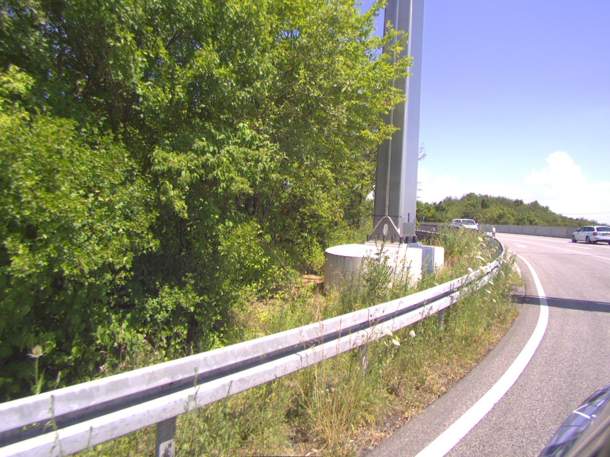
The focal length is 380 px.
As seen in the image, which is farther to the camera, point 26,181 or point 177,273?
point 177,273

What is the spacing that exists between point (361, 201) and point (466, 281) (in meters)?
12.9

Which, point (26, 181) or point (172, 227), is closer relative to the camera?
point (26, 181)

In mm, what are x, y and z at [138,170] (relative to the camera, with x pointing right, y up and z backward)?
(-1704, 569, -3763)

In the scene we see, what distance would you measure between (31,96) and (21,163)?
1.08 metres

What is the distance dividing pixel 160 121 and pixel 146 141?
158 cm

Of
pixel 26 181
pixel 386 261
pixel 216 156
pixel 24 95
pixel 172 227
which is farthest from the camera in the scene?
pixel 386 261

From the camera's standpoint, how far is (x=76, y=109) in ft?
12.6

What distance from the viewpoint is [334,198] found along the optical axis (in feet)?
48.6

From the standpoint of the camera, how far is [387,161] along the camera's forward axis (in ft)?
30.4

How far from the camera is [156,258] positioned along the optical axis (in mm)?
4966

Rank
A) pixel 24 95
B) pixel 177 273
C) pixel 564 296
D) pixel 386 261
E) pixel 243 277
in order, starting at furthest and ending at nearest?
1. pixel 564 296
2. pixel 243 277
3. pixel 386 261
4. pixel 177 273
5. pixel 24 95

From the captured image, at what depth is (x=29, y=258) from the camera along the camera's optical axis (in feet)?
8.18

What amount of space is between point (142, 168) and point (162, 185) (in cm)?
39

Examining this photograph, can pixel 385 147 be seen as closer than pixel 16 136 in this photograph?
No

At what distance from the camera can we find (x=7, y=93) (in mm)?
3025

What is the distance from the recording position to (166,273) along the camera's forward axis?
4.72 metres

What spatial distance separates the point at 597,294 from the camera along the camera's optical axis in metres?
8.81

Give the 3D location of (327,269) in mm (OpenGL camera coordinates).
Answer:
(467, -827, -7965)

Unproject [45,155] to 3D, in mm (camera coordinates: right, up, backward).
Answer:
(-1780, 477, -2482)

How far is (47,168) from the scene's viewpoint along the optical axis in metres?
2.66

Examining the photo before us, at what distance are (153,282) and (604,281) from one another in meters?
11.7

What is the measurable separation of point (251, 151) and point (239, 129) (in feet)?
1.14
